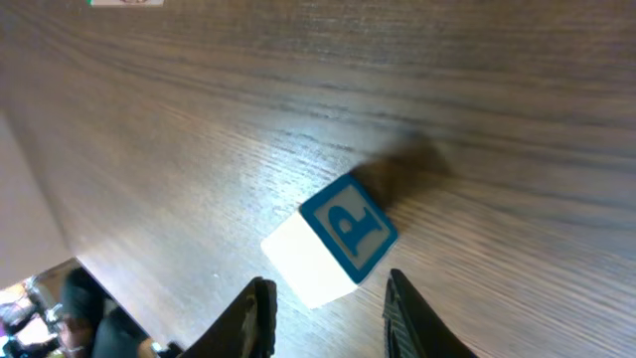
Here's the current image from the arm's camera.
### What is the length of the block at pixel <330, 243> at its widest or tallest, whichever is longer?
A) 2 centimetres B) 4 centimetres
B)

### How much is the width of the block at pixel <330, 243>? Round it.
3 centimetres

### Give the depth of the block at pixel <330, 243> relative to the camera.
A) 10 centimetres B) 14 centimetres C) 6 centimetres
A)

